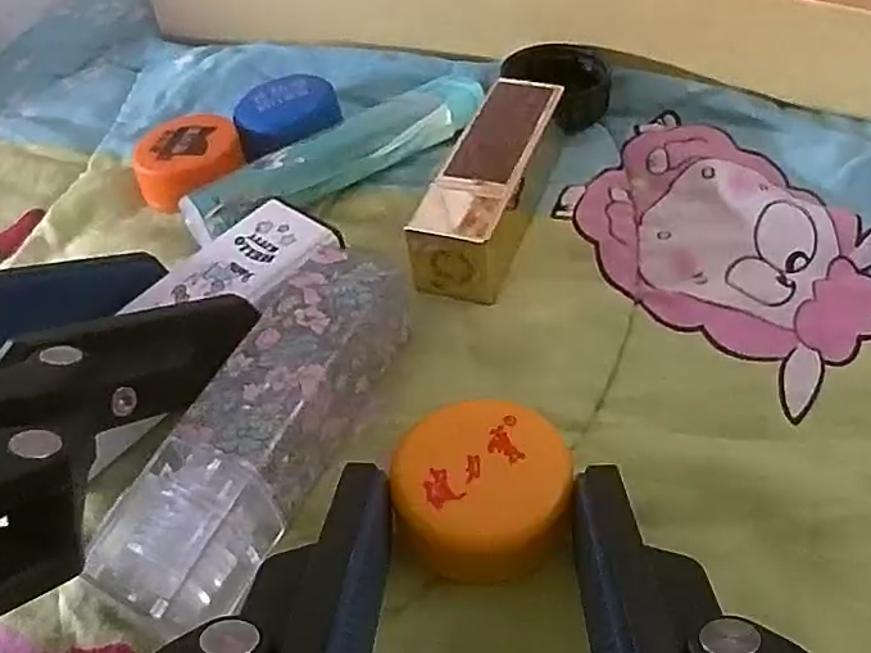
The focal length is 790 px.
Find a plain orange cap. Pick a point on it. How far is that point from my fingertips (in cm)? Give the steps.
Where the fingertips would meet: pixel (492, 498), depth ≈ 12.9 cm
Plain orange cap: pixel (484, 489), depth ≈ 11.9 cm
Forward = object depth - fingertip depth = 11.9 - 12.9 = -1.0 cm
Right of the fingertips ≈ -0.1 cm
Down from the fingertips ≈ -0.4 cm
Total distance = √(forward² + right² + down²) = √((-1.0)² + (-0.1)² + (-0.4)²) = 1.1 cm
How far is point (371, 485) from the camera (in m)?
0.114
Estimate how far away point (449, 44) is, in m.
0.233
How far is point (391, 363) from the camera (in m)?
0.153
